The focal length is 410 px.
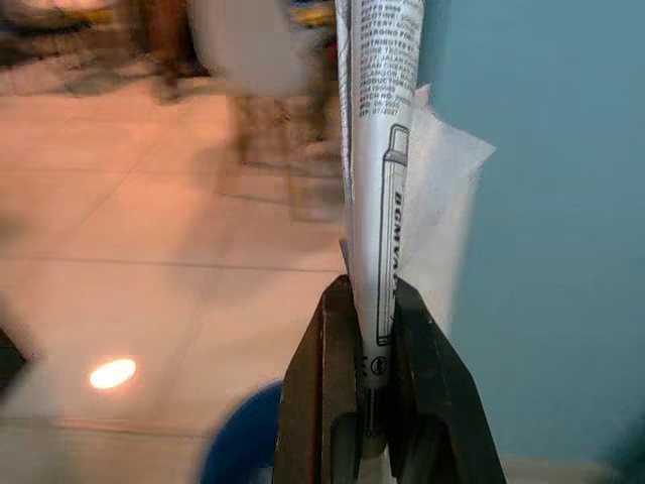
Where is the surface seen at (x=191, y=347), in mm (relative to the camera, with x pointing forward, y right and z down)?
(965, -307, 258)

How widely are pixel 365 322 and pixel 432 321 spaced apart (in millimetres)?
12

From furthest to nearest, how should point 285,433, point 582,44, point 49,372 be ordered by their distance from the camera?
1. point 49,372
2. point 582,44
3. point 285,433

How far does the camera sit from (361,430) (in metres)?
0.073

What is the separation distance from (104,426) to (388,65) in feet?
3.220

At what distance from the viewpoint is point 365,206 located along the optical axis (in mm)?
72

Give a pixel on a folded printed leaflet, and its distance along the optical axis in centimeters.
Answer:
(381, 120), 7.0 centimeters

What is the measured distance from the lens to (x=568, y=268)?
0.423 meters

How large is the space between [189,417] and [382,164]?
2.986ft

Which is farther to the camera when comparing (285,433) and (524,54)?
(524,54)

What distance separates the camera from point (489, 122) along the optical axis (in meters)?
0.333

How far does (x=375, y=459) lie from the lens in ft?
0.262

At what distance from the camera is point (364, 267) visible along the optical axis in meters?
0.074

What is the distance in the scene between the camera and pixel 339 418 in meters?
0.061

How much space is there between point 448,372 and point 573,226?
1.276 feet

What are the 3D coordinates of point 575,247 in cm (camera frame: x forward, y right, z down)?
(40.5, 25.0, 1.0)

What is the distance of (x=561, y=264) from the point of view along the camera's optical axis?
1.379 ft

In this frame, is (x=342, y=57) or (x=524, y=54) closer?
(x=342, y=57)
